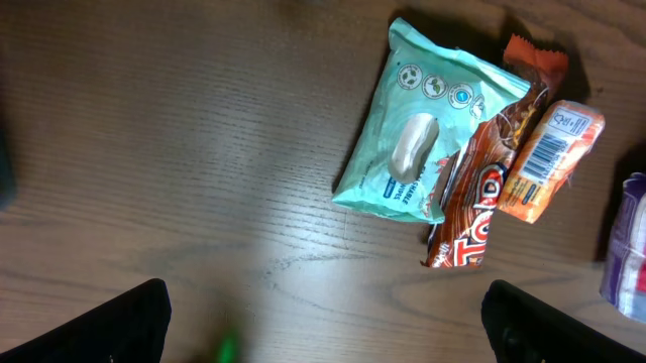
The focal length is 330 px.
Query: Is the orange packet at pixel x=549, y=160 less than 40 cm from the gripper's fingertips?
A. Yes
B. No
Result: A
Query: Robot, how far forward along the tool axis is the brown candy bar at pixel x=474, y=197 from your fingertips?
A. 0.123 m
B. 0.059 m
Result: A
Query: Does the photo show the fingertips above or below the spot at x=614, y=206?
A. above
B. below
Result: B
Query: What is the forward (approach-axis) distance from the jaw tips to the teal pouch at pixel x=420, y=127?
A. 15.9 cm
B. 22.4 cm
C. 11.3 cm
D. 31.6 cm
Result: C
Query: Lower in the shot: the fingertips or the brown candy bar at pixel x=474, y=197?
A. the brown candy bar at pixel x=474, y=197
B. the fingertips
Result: B
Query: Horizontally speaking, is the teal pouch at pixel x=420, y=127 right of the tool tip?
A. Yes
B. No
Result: A
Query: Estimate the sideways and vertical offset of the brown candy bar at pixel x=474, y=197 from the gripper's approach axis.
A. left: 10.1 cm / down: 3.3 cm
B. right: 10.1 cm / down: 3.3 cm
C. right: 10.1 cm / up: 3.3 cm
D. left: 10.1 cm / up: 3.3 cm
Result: B
